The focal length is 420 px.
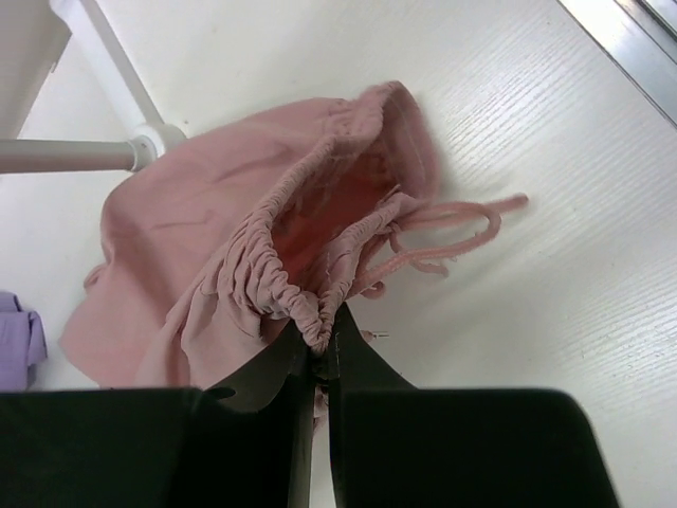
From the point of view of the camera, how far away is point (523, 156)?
0.27 metres

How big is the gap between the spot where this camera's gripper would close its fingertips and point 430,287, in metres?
0.18

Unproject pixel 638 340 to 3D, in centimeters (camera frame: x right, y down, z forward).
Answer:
(18.9, 5.3, 26.2)

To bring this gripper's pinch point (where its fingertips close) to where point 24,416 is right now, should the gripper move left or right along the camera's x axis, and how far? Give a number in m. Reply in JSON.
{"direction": "left", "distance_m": 0.020}

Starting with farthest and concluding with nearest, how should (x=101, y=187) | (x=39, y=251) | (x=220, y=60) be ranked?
(x=39, y=251) → (x=101, y=187) → (x=220, y=60)

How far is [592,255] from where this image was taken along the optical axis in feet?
0.87

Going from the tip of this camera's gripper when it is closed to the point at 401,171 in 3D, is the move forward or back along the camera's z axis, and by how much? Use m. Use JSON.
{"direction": "forward", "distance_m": 0.114}

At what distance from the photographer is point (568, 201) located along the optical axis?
0.27 metres

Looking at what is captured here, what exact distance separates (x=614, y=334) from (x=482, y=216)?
113 millimetres

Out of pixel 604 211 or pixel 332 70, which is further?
pixel 332 70

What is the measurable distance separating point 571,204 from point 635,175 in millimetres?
37

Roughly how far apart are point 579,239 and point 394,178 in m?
0.13

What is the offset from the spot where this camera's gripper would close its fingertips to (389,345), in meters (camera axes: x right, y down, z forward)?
(0.045, 0.052, 0.186)

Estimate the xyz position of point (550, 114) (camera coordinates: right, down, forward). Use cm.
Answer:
(13.3, -9.0, 26.2)

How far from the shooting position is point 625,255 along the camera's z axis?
0.845 ft

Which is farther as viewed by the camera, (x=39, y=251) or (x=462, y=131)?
(x=39, y=251)

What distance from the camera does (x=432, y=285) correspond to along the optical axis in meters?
0.31

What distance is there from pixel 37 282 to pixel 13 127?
192mm

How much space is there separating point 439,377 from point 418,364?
1.8 centimetres

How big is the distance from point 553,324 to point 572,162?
10.7 cm

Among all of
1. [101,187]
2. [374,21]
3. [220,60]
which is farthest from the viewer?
[101,187]

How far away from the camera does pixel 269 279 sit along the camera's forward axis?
135 millimetres

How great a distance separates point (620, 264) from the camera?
0.26m

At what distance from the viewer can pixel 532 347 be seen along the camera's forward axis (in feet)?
0.95

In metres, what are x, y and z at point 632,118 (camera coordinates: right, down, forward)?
(0.173, -0.082, 0.245)

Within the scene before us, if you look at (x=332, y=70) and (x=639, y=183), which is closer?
(x=639, y=183)

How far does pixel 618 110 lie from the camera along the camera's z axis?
24.7 cm
